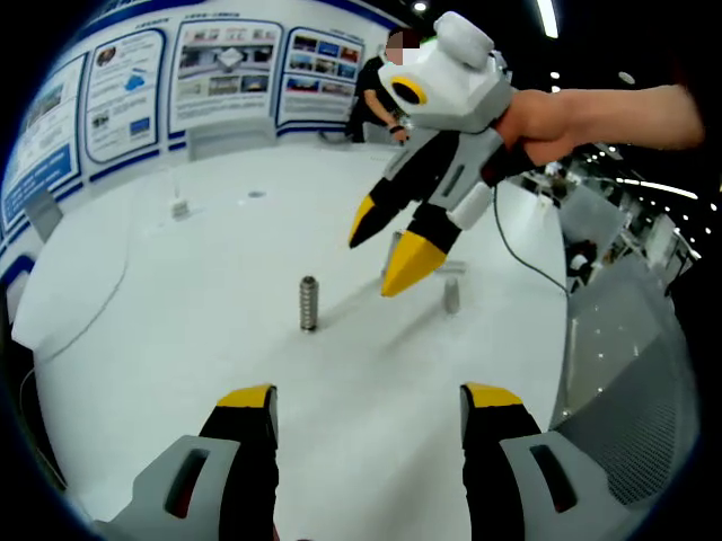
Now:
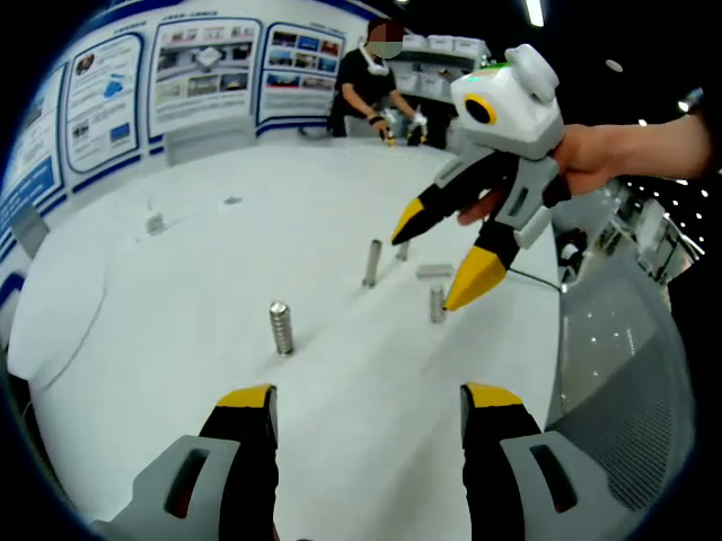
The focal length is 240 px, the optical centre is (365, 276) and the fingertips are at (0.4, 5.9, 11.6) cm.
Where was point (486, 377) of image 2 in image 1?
[493, 373]
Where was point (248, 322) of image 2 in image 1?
[265, 306]
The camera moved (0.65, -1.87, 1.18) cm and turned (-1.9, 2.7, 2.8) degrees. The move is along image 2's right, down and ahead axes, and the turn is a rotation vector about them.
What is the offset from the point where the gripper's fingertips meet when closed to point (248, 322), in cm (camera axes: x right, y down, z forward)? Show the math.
Same point in image 1: (265, 306)
Lens distortion: too large to triangulate
Depth by eye ≈ 21.2 cm
Right of the camera ≈ -11.4 cm
Down from the camera ≈ 4.6 cm
Offset = (right, down, depth) − fingertips = (-11.4, 4.6, 21.2) − (0.4, 5.9, 11.6) = (-11.8, -1.3, 9.6) cm
Between the fingers? no
